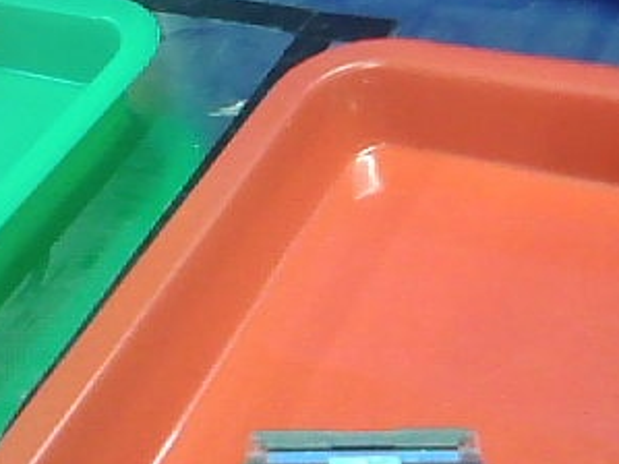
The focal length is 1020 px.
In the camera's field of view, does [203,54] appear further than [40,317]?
Yes

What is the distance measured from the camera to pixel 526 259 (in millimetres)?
309

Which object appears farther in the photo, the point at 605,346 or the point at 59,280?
the point at 59,280

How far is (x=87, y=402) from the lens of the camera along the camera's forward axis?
27.0 centimetres

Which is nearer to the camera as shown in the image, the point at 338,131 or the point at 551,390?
the point at 551,390

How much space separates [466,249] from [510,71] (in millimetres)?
60

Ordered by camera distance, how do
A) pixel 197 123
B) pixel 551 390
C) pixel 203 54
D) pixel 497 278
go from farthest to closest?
pixel 203 54 > pixel 197 123 > pixel 497 278 > pixel 551 390

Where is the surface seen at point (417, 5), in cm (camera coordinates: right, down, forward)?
(4.4, -9.2, 42.1)

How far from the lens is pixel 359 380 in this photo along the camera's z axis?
11.44 inches

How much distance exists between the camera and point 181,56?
1.406ft

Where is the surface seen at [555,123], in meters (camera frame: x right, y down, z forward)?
(0.078, -0.034, 0.323)

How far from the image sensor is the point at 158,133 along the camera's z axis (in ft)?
1.296

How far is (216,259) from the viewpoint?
309 millimetres

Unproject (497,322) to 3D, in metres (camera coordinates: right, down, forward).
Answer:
(0.055, 0.026, 0.295)

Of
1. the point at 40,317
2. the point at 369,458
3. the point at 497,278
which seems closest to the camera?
the point at 369,458

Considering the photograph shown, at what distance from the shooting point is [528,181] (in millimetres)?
332

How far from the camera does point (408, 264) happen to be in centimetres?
31.8

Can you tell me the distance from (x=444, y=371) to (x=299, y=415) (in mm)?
43

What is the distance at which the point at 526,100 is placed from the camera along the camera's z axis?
12.77 inches

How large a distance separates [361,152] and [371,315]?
71 mm

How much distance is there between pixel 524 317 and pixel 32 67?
24.0 centimetres

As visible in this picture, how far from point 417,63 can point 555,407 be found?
0.419 feet

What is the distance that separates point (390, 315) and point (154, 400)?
0.073 meters
